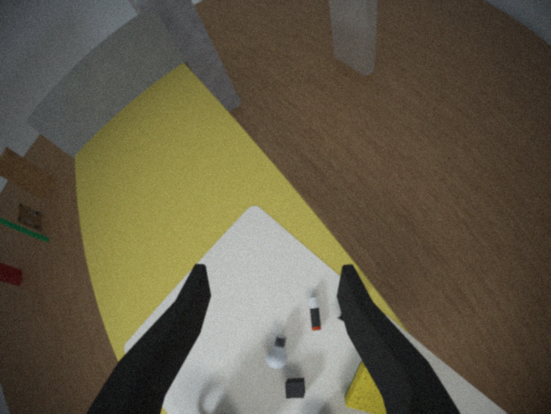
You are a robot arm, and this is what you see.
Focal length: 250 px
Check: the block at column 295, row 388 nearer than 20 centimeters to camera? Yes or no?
No.

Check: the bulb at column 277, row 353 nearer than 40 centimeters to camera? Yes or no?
Yes.

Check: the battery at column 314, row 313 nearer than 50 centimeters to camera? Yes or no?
Yes.

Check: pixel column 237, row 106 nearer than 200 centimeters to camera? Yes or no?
Yes.

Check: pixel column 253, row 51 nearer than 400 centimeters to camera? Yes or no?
Yes.

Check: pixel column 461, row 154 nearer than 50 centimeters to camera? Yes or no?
No.

